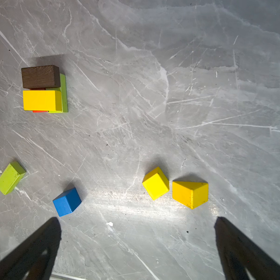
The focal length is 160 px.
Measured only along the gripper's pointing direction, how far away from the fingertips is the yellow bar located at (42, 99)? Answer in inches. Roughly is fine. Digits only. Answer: 7
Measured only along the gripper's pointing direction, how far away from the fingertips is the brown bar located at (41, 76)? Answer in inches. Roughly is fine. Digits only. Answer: 8
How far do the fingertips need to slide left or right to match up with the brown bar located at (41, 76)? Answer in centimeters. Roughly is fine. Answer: left 15
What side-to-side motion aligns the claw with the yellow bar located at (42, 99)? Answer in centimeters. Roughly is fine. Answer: left 15
